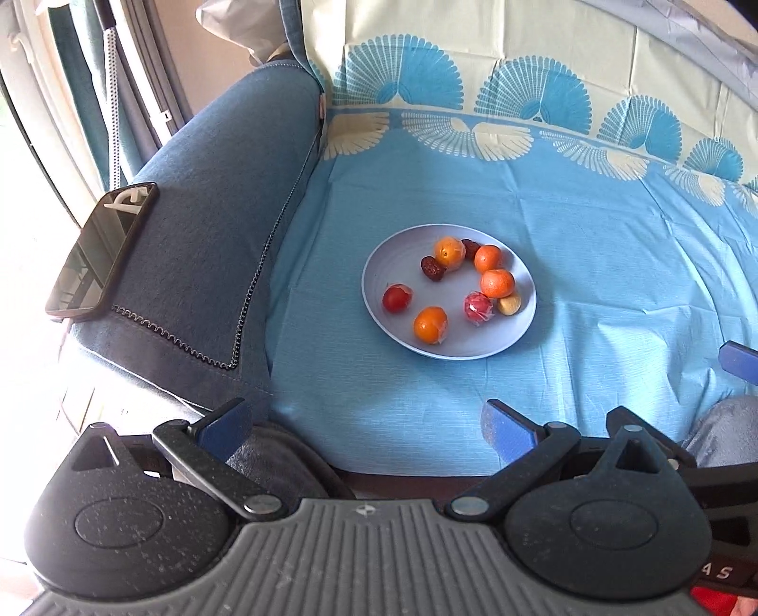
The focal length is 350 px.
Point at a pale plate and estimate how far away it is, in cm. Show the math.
Pixel: (393, 261)
Endpoints: (362, 274), (535, 309)
Span in the image = sqrt((535 - 362)**2 + (309 - 274)**2) = 177 px
Real span ~ 19.7 cm
Depth = focal length * real span / span in the image = 350 * 19.7 / 177 = 39.0 cm
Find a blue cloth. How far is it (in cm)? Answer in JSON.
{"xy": [645, 275], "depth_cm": 39.7}
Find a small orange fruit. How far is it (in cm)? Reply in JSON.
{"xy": [498, 283], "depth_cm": 34.7}
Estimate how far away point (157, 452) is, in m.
0.081
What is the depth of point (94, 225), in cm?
25.8
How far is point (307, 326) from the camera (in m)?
0.370
